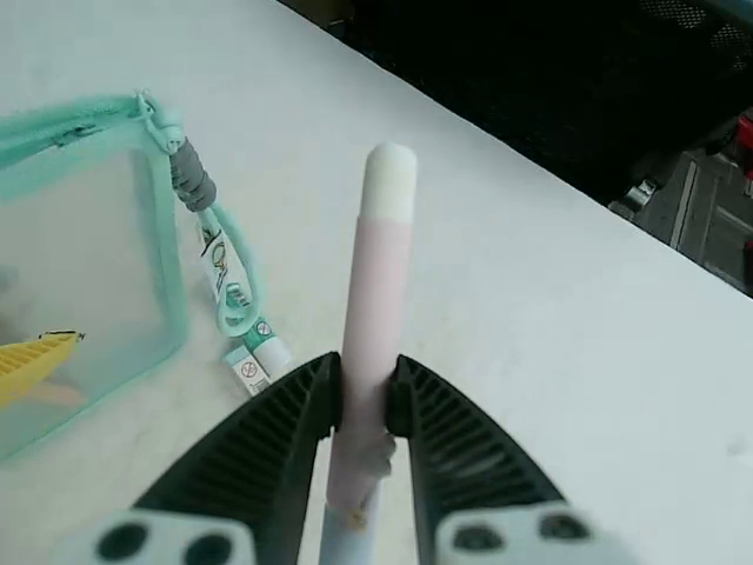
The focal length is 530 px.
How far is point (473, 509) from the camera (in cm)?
8.1
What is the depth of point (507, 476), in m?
0.089
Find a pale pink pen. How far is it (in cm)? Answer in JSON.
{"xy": [377, 306], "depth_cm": 12.4}
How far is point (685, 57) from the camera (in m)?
0.466
